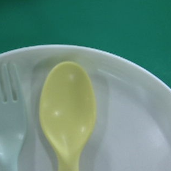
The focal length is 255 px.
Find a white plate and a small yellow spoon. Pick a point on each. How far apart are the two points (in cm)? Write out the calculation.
White plate: at (142, 137), depth ≈ 15.9 cm
Small yellow spoon: at (68, 109), depth ≈ 15.3 cm
Offset across the image ≈ 5.0 cm
Depth offset = 15.9 − 15.3 = 0.6 cm
Straight-line distance = √(offset across the image² + depth offset²) = √(5.0² + 0.6²) = 5.0 cm
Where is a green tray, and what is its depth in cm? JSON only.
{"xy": [131, 11], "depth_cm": 16.4}
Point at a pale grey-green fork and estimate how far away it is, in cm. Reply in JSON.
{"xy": [6, 120], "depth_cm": 15.6}
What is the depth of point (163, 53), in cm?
16.5
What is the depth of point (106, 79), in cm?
15.5
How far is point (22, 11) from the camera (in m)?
0.164
